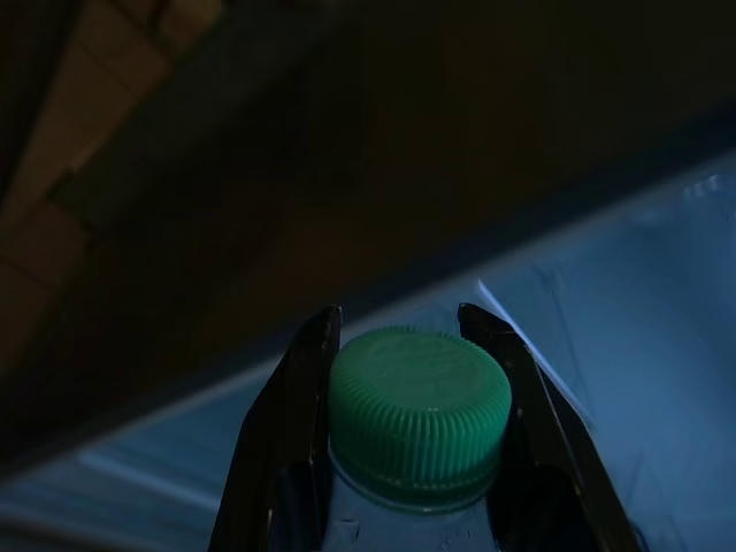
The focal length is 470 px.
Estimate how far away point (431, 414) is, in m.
0.06
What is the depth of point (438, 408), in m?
0.06
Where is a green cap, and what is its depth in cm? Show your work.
Location: (420, 399)
Edges: (404, 507), (428, 333)
Size in the image = √((428 - 404)² + (507 - 333)²) = 176 px
Real size ≈ 2.6 cm
Depth = focal length × real size / size in the image = 470 × 2.6 / 176 = 6.9 cm
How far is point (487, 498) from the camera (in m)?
0.07
